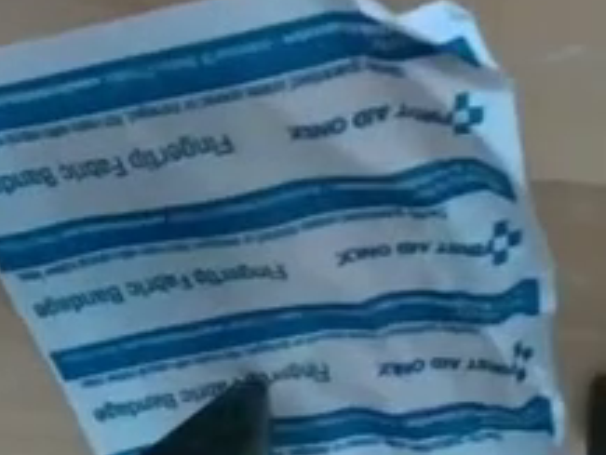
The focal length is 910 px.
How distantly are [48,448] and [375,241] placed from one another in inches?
1.81

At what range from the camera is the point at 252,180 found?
8.8cm

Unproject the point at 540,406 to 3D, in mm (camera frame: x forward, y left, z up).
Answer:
(98, -26, -20)

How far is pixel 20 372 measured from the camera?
0.100 m

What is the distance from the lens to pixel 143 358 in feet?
0.322

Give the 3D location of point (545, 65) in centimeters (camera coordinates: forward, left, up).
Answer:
(8.0, -2.2, 1.4)

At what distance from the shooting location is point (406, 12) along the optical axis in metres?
0.079

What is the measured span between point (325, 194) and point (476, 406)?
3.1cm

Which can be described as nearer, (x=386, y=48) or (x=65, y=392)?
(x=386, y=48)

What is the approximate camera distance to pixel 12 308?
0.315 ft

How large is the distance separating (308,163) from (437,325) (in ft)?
0.074

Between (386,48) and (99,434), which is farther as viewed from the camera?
(99,434)

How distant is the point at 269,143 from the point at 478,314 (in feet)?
0.092

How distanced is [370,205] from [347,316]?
1.3 centimetres

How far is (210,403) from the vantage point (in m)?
0.098

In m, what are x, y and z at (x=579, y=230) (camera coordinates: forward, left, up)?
(0.088, -0.027, 0.000)

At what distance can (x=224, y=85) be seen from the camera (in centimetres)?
8.3

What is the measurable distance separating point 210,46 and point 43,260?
1.13 inches

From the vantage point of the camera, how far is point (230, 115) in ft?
0.277

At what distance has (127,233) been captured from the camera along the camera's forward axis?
9.1 cm
